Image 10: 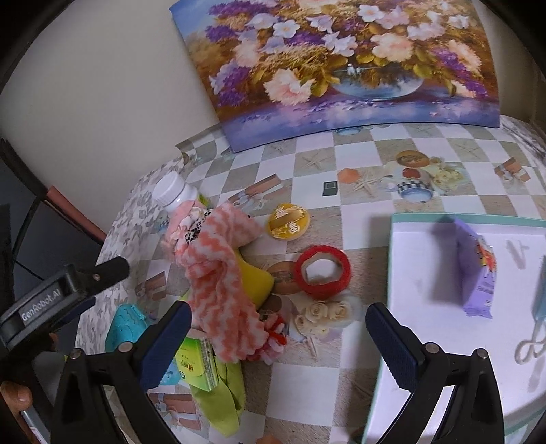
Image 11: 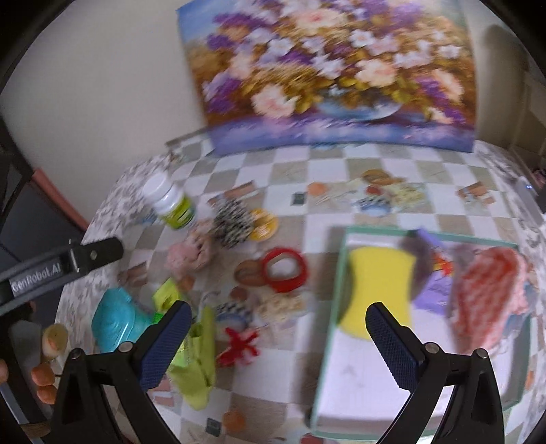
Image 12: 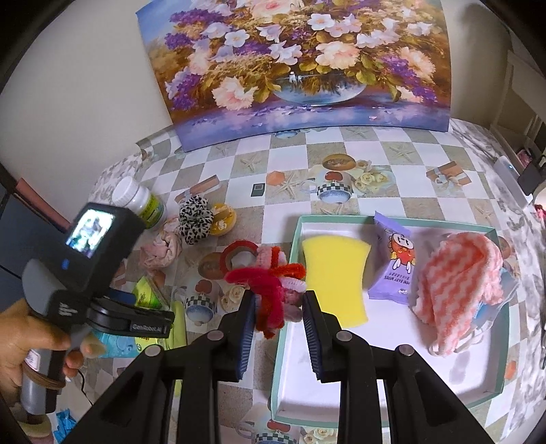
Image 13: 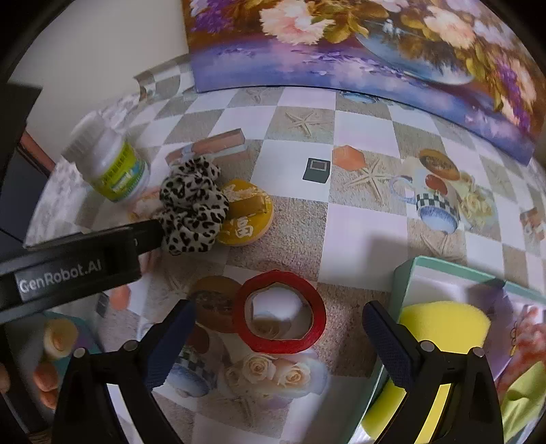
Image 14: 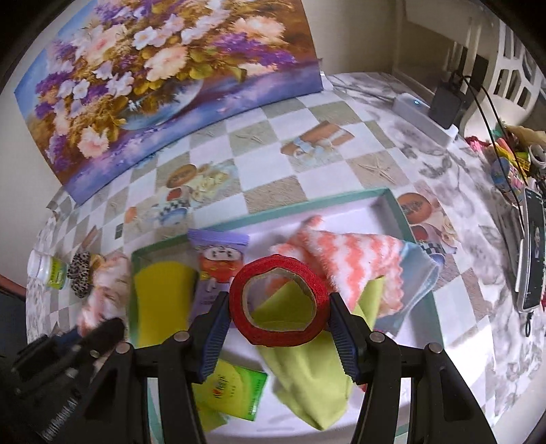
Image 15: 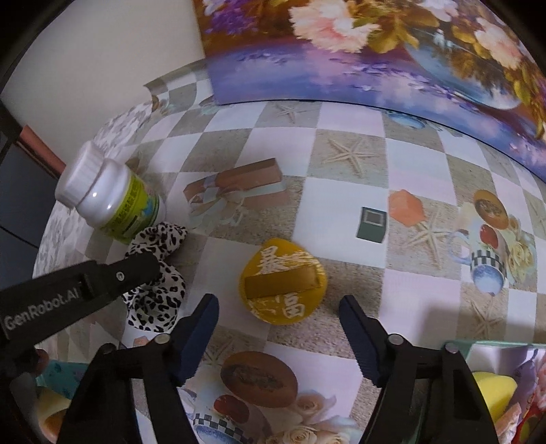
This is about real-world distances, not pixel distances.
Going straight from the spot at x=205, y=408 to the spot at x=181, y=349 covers 9.7 centimetres.
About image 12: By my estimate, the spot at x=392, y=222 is 21.1 centimetres from the camera.
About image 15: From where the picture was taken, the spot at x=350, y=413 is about 9.5 centimetres away.
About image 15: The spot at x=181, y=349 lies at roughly 6.5 centimetres from the camera.
